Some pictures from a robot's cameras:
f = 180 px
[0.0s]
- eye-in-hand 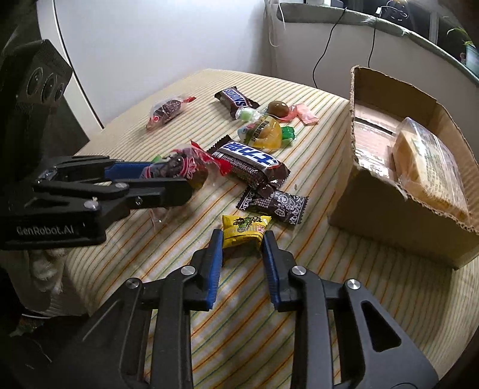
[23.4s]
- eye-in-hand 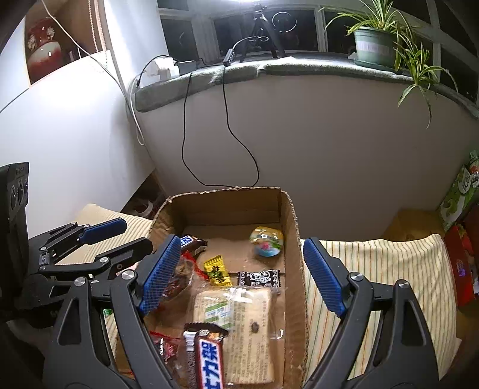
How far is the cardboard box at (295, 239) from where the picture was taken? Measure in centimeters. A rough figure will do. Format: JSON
{"value_cm": 18}
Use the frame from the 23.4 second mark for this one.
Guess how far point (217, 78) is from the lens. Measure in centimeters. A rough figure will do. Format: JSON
{"value_cm": 39}
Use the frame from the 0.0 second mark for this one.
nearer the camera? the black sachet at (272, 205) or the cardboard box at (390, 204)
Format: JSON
{"value": "cardboard box"}
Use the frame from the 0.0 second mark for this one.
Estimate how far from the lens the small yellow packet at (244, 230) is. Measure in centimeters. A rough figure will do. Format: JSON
{"value_cm": 11}
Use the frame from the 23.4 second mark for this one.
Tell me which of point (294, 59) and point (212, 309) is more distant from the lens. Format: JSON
{"value": "point (294, 59)"}
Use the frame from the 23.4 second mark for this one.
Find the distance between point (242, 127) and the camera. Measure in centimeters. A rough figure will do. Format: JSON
{"value_cm": 47}
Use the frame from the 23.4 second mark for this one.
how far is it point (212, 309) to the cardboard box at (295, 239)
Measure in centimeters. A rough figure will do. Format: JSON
{"value_cm": 11}
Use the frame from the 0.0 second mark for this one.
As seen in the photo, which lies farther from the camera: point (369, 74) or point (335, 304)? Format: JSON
{"value": "point (369, 74)"}
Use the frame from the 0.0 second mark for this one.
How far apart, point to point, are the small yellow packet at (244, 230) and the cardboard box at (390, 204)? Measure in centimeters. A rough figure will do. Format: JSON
{"value_cm": 9}
